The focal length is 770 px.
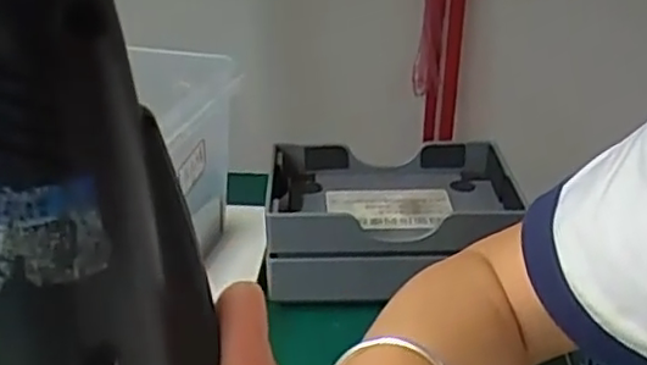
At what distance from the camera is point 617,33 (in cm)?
103.9

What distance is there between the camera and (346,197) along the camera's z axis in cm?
49.7

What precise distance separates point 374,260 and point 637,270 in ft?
0.599

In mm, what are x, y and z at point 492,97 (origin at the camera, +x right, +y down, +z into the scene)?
(225, -113, 1013)

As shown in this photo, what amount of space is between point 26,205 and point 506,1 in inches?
36.78

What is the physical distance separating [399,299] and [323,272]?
103 millimetres

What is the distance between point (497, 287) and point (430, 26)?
30.74 inches

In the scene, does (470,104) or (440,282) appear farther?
(470,104)

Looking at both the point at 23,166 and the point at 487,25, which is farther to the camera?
the point at 487,25

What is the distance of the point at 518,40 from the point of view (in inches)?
39.12

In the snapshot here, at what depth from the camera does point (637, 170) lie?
0.970 ft

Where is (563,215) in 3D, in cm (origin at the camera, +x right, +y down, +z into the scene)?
(10.1, 1.4, 32.2)

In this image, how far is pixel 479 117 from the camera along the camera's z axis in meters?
1.021

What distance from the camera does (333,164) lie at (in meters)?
0.527

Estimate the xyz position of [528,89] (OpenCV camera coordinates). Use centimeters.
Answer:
(27.4, -12.4, 102.2)

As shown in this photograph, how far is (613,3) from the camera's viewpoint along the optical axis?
40.16 inches

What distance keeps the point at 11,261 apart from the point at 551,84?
0.992 meters

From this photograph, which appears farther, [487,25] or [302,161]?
[487,25]

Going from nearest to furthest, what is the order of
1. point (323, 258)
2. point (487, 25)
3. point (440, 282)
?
point (440, 282) → point (323, 258) → point (487, 25)

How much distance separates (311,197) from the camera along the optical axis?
507 millimetres

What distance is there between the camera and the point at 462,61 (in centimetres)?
99.6

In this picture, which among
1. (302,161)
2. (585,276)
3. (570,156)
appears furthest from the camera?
(570,156)

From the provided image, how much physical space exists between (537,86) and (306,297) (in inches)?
26.36
